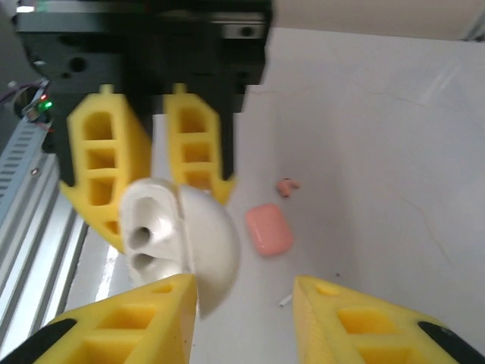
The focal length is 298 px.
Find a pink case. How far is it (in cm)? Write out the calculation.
Position in the image: (270, 230)
Endpoints: (260, 204), (277, 254)
Size in the image = sqrt((277 - 260)**2 + (254 - 204)**2) = 53 px
Physical size ~ 5.9 cm
Depth = focal length * physical size / size in the image = 298 * 5.9 / 53 = 33.2 cm
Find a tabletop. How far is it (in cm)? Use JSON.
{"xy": [394, 137], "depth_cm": 45.0}
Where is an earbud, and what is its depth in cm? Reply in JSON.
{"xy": [286, 186], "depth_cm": 37.4}
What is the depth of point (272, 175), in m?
0.395
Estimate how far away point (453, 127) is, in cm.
47.1
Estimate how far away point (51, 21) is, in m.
0.102
